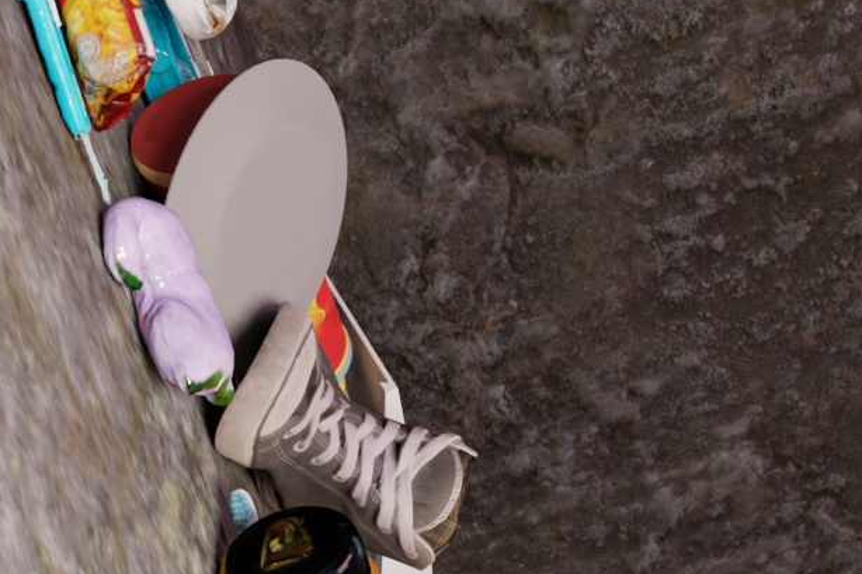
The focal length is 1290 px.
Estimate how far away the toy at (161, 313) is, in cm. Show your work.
Edges: (126, 198), (220, 406)
Real size across the view ≈ 10.5 cm
Size in pixels = sqrt((220 - 126)^2 + (406 - 198)^2) = 228 px
Distance from the camera = focal length * real size / size in pixels = 1290 * 10.5 / 228 = 59.4 cm
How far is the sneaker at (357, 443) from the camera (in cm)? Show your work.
Edges: (248, 369), (456, 529)
Real size across the view ≈ 14.9 cm
Size in pixels = sqrt((456 - 248)^2 + (529 - 369)^2) = 262 px
Distance from the camera = focal length * real size / size in pixels = 1290 * 14.9 / 262 = 73.4 cm
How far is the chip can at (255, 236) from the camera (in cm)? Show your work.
Edges: (239, 74), (239, 376)
Real size across the view ≈ 18.6 cm
Size in pixels = 376 - 74 = 302 px
Distance from the camera = focal length * real size / size in pixels = 1290 * 18.6 / 302 = 79.5 cm
